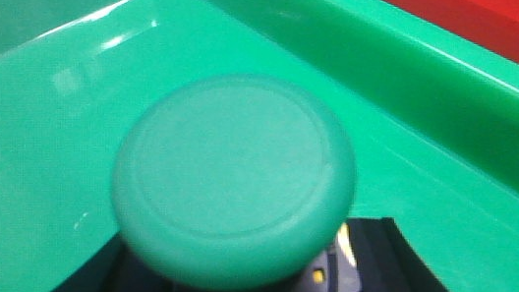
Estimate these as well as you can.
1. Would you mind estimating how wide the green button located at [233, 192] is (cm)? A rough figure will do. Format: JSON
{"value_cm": 4}
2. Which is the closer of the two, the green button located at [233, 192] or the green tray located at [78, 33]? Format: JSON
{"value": "green button"}
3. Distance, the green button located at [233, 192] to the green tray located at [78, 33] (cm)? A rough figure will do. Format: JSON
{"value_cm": 20}
